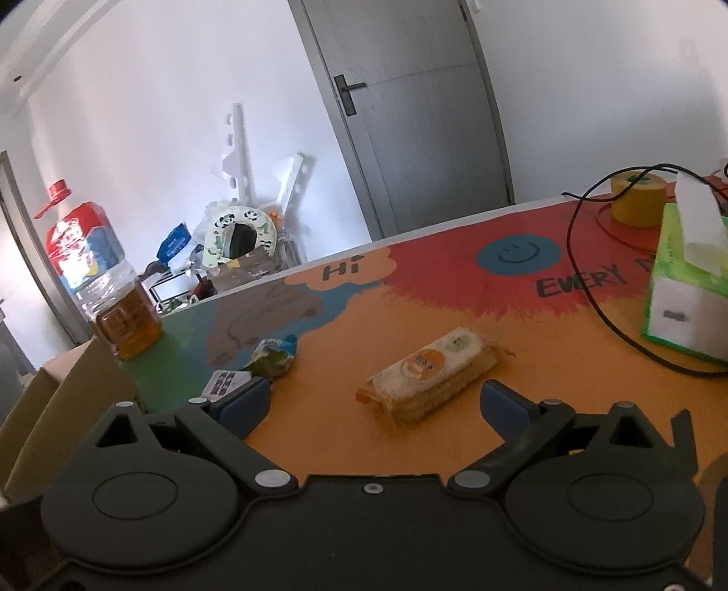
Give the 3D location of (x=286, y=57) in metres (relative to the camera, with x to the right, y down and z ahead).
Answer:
(-0.444, -1.233, 1.368)

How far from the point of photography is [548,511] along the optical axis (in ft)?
0.142

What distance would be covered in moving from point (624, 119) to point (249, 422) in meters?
1.047

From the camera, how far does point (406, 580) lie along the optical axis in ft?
0.113

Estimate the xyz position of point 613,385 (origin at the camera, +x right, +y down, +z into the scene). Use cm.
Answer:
(15.5, 5.6, 17.5)

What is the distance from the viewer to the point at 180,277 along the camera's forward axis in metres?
1.934

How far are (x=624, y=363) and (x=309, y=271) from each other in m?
0.388

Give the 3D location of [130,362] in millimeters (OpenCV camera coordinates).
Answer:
(-368, 95, 412)

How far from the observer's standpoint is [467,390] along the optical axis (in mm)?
219

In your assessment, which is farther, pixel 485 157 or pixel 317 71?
pixel 485 157

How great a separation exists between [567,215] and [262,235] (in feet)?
4.721

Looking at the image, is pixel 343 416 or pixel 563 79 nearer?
pixel 343 416

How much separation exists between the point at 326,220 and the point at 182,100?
112.3 centimetres

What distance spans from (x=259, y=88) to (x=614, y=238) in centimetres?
176.2

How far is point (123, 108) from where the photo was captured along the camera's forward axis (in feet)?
4.551

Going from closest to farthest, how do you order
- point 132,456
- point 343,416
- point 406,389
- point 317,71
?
point 132,456 → point 406,389 → point 343,416 → point 317,71

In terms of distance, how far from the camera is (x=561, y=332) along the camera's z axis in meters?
0.231

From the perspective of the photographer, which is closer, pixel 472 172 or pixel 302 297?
pixel 302 297

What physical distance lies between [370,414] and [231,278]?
64.06 inches

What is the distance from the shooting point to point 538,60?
0.913 meters

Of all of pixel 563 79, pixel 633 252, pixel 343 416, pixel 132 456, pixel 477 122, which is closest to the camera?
pixel 132 456

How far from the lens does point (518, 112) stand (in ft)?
4.252

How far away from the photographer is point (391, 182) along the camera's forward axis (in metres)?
1.757
